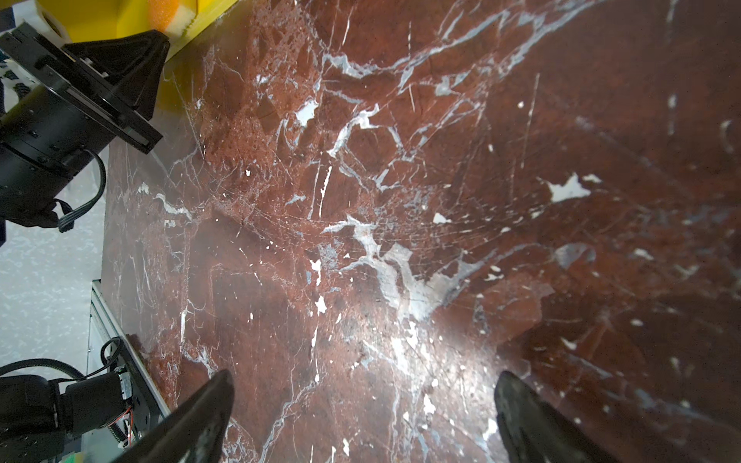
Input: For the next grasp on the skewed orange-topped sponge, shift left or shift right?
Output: left
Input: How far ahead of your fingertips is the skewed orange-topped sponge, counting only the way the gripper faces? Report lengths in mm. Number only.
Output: 263
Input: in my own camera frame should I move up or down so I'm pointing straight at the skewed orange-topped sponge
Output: up
